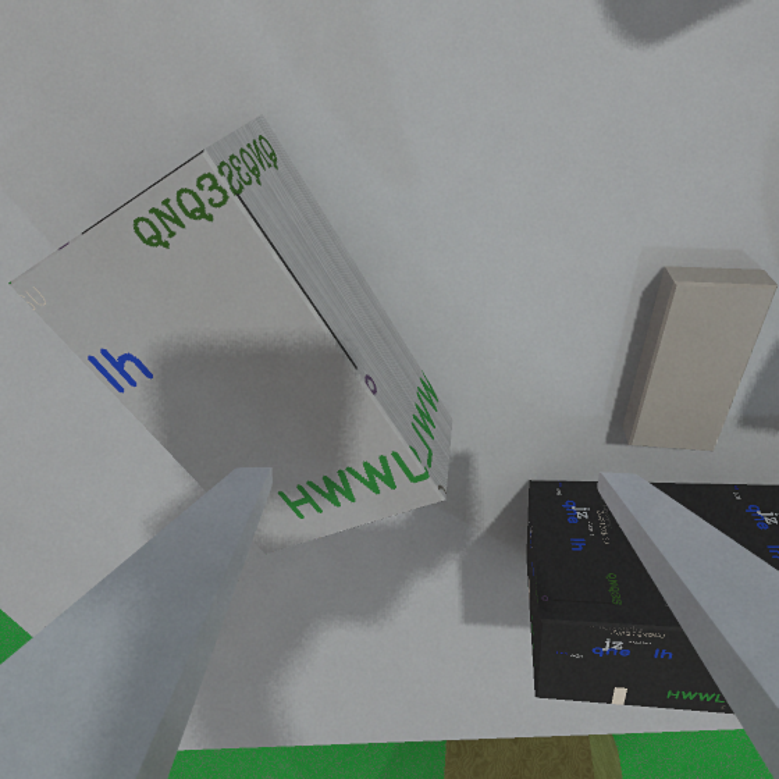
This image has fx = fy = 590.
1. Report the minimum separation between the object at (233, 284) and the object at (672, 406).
about 2.3 inches
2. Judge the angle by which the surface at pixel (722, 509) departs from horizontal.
about 90 degrees
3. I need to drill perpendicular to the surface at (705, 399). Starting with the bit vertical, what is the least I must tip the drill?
about 0 degrees
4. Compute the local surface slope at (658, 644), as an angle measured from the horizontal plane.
about 0 degrees
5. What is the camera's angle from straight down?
about 36 degrees
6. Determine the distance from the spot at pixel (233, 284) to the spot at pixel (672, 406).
about 5.3 inches
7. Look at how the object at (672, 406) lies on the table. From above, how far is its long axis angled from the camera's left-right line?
about 89 degrees
